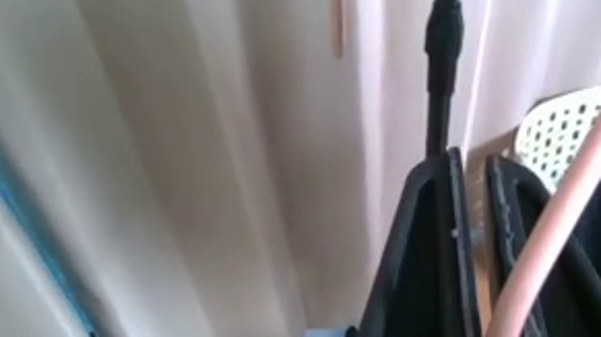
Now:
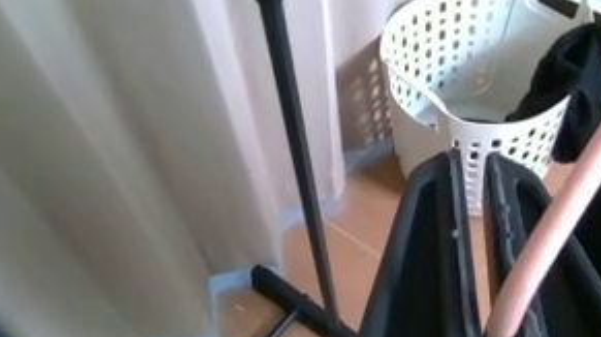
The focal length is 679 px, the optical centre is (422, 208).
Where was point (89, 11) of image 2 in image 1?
[264, 67]
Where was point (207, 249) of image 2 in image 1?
[310, 302]
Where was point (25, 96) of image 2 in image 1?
[192, 135]
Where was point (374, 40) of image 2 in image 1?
[511, 131]
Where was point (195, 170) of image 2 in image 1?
[318, 226]
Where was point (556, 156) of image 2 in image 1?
out of view
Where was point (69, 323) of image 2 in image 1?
out of view
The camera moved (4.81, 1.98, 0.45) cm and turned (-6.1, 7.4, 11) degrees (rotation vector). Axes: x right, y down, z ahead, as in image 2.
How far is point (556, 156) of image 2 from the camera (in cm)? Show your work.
In image 1: out of view, so can't triangulate
Depth by eye: about 129.4 cm
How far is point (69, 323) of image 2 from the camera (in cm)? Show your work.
In image 1: out of view, so can't triangulate
Depth by eye: about 98.5 cm
